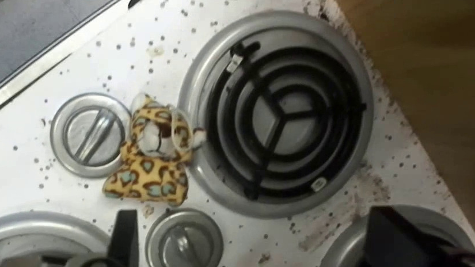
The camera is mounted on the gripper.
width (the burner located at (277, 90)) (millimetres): 111
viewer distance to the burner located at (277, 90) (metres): 0.27
